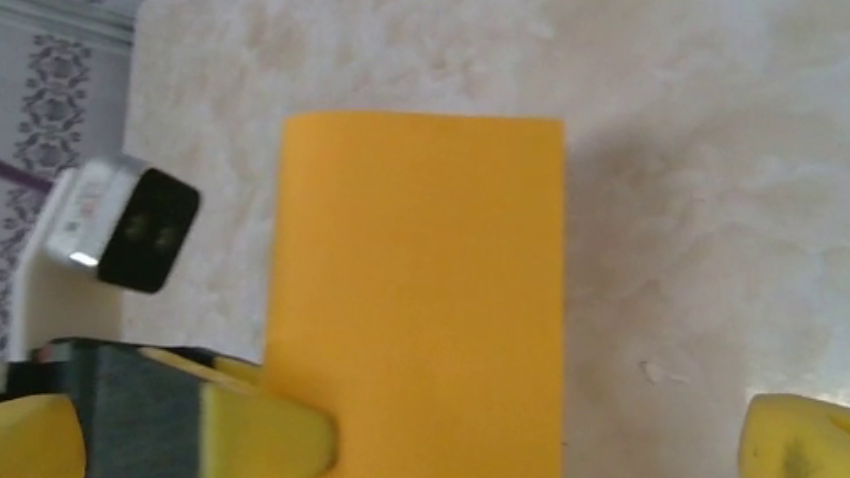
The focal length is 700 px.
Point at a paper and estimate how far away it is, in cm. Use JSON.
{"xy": [417, 320], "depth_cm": 20.2}
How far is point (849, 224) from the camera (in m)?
0.192
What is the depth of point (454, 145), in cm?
21.5
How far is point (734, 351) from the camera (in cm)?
21.1
